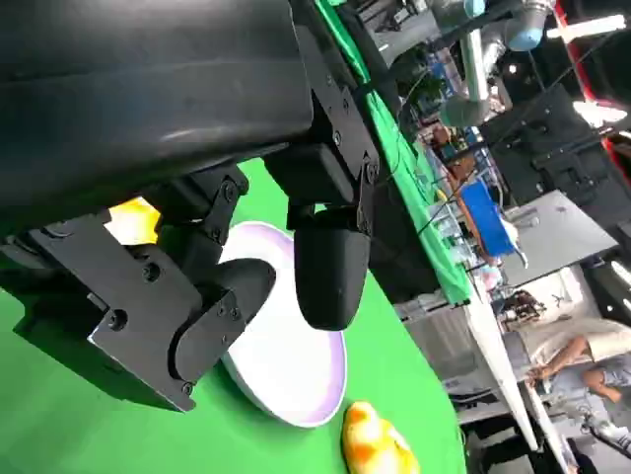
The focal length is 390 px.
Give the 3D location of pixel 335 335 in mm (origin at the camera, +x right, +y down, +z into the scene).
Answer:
(17, 109, 436)

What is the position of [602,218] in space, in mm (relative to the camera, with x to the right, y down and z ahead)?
(1790, -126, 2439)

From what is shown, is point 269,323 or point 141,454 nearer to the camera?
point 141,454

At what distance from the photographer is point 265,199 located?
478mm

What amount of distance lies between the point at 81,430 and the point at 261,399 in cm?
11.8

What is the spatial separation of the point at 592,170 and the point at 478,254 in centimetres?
180.7

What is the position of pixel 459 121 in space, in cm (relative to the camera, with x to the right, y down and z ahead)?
(71.2, -59.9, 198.2)

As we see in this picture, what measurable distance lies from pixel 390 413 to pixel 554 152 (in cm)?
280.8

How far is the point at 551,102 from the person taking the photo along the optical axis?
2816 millimetres

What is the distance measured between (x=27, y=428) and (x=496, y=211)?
131.1cm

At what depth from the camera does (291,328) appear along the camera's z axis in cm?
38.9

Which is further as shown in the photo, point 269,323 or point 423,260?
point 423,260

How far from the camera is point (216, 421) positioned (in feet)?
0.860

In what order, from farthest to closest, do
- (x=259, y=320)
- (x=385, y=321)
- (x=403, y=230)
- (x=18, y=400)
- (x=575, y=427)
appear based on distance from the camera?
(x=575, y=427) → (x=403, y=230) → (x=385, y=321) → (x=259, y=320) → (x=18, y=400)

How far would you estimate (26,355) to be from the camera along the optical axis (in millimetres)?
183

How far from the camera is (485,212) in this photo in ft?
4.188

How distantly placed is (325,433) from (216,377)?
0.478 ft

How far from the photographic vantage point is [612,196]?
2441mm

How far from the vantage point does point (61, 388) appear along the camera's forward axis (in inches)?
7.45

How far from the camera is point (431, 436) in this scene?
619 millimetres

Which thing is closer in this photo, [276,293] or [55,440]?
[55,440]

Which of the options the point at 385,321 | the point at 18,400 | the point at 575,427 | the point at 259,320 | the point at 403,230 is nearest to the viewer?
the point at 18,400

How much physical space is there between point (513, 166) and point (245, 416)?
121.05 inches
